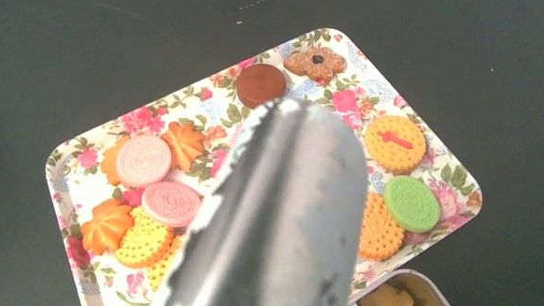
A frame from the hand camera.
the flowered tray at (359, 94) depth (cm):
37.0
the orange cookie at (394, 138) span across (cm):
4.7
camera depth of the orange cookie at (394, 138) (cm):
32.9
